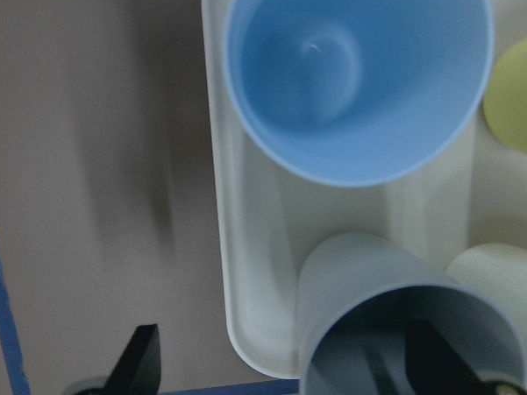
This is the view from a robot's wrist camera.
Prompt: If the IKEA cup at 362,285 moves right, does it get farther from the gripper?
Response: yes

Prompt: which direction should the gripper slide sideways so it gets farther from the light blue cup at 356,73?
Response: left

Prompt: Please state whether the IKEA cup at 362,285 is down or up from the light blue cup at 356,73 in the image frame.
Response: down

